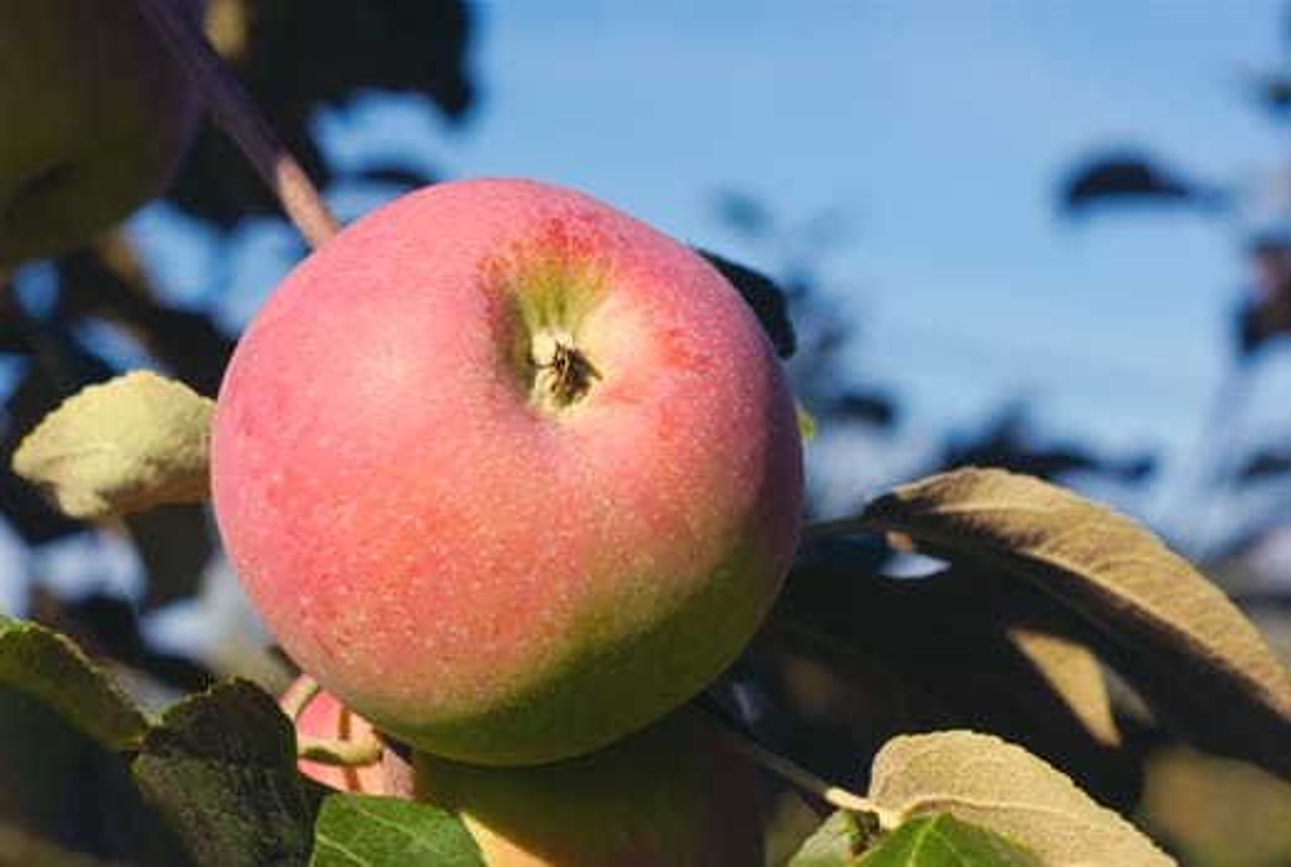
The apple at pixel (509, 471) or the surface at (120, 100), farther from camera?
The surface at (120, 100) is further.
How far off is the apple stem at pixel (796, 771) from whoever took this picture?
Roughly 37.2 cm.
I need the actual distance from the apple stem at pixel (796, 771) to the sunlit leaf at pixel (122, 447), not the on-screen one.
Somewhere around 10.1 cm.
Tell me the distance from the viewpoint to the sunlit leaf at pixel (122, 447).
Roughly 38.0 cm.
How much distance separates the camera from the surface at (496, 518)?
Around 33.7 cm.
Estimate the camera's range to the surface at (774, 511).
I'd say 35.4 cm.
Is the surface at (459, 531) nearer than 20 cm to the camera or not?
No
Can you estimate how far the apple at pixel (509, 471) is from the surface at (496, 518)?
0.6 cm or so.
